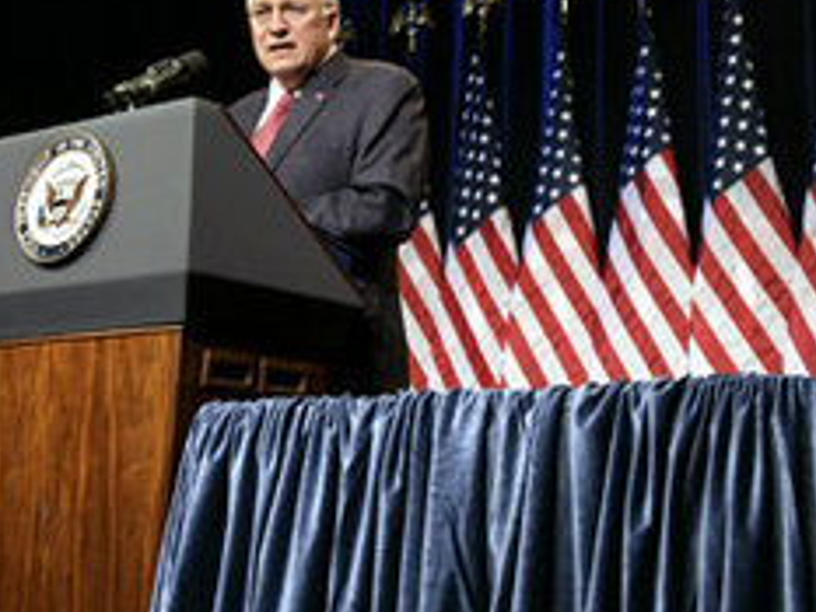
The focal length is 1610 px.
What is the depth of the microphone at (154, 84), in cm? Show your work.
Opposite edges: (102, 104), (208, 60)
Real size parallel to the image plane ≈ 18.0 cm
Size in the image = sqrt((208 - 102)^2 + (104 - 60)^2) = 115 px
Distance from the camera = focal length * real size / size in the image = 1610 * 18.0 / 115 = 252.0 cm
